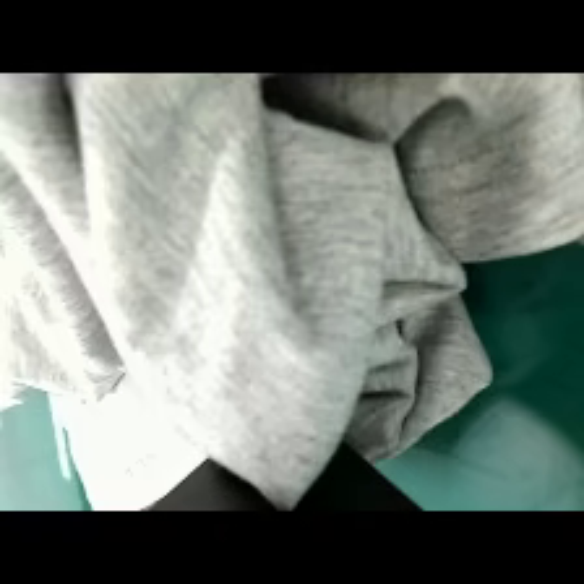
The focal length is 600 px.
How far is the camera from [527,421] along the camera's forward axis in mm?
156

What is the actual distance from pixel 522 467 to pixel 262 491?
81mm

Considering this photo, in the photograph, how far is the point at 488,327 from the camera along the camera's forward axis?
0.16 m

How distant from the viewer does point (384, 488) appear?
112 millimetres

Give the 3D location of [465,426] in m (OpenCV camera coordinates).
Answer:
(0.060, 0.029, 0.169)

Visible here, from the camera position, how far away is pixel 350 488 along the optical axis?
0.11 m

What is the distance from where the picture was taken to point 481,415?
16.5cm

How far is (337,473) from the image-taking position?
0.387 ft

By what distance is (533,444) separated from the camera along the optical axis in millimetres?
157

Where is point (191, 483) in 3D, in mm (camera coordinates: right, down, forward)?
(-12, 31, 115)

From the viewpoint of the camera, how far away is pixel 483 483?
168mm

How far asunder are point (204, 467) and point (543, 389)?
0.294 feet

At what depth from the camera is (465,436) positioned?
16.9 cm

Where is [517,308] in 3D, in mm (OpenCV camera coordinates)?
(67, -4, 152)
